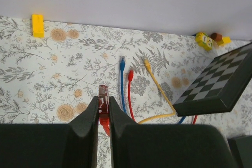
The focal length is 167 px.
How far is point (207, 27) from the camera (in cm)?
60.4
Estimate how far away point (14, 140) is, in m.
0.032
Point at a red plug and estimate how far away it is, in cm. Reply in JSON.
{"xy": [103, 92], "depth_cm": 13.7}
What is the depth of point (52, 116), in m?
0.377
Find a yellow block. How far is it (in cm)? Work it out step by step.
Pixel: (38, 25)
Edges: (37, 14), (38, 37)
Apparent size = √((38 - 37)² + (37 - 14)²) = 23 px
Actual size ≈ 5.7 cm
Distance from the camera = focal length · actual size / apparent size = 167 · 5.7 / 23 = 41.4 cm
